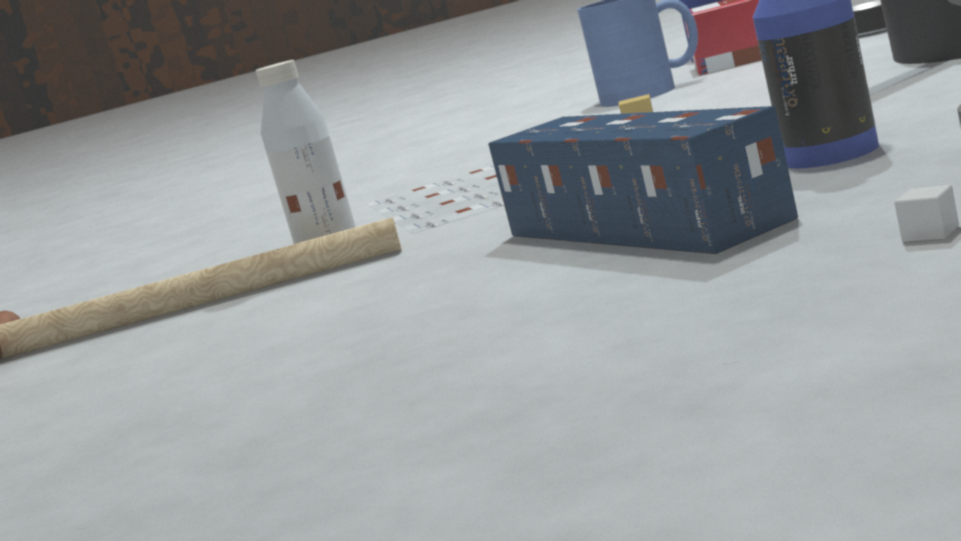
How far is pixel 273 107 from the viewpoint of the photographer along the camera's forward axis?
103.7 centimetres

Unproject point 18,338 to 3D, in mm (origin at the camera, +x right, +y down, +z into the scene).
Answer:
(-338, 50, 1005)

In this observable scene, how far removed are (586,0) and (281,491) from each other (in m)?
2.987

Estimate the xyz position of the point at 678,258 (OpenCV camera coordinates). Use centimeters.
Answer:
(11.5, -0.7, 79.6)

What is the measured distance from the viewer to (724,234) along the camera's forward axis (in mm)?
785

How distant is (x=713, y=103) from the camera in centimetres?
132.0

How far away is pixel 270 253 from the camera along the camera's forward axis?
1.015 m

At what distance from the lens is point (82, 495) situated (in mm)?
659

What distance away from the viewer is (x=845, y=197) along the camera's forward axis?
83.2 centimetres

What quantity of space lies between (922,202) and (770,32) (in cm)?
26.1

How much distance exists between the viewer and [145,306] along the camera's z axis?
1008 millimetres

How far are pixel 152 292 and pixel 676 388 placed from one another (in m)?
0.533

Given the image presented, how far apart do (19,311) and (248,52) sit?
3.289 m

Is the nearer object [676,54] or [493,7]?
[676,54]

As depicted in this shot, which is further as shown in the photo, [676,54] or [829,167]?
[676,54]

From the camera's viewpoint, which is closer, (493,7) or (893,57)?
(893,57)

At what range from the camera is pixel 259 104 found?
2.894 m

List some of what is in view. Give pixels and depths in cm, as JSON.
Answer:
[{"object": "cube", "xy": [926, 213], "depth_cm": 69.7}, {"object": "bottle", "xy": [302, 157], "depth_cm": 103.7}]
